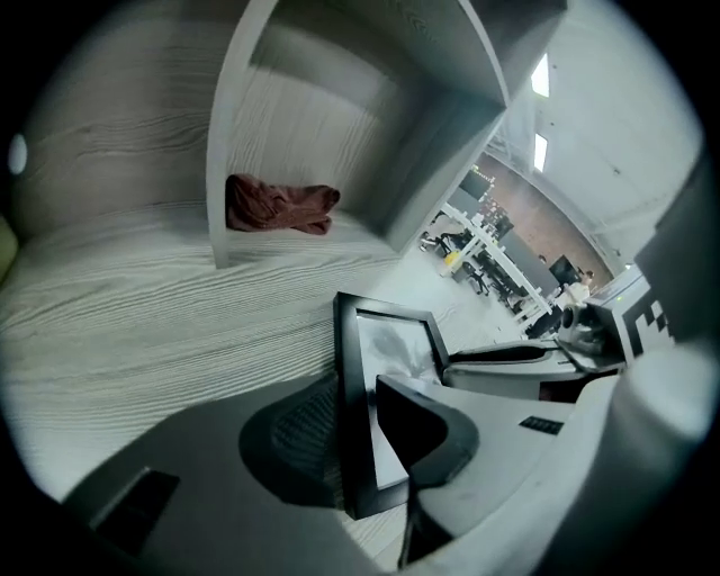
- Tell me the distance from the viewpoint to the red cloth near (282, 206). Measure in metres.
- About 0.170 m.
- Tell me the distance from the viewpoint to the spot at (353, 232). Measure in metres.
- About 0.260 m.
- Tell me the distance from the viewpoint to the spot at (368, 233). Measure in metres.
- About 0.281 m.
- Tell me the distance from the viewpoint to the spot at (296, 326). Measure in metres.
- About 0.121 m.
